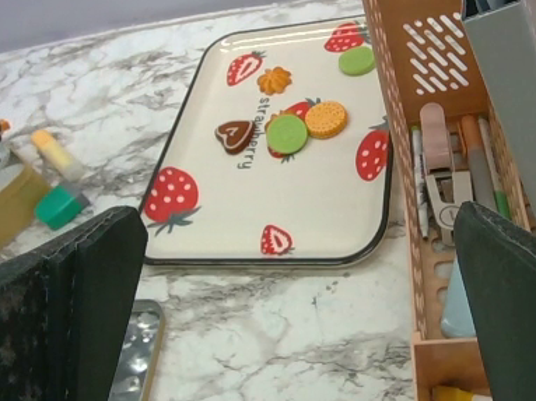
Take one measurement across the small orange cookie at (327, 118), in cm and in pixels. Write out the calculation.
Real size ≈ 4.5 cm
Edge pixels: (306, 126), (346, 113)
Apparent size = √((346 - 306)² + (126 - 113)²) = 42 px
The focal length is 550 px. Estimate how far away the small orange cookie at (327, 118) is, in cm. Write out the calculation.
Depth = focal length · real size / apparent size = 550 · 4.5 / 42 = 58.9 cm
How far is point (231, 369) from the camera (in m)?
0.451
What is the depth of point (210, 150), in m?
0.628
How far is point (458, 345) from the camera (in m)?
0.337
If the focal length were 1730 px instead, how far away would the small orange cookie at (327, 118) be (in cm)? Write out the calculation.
Depth = focal length · real size / apparent size = 1730 · 4.5 / 42 = 185.4 cm
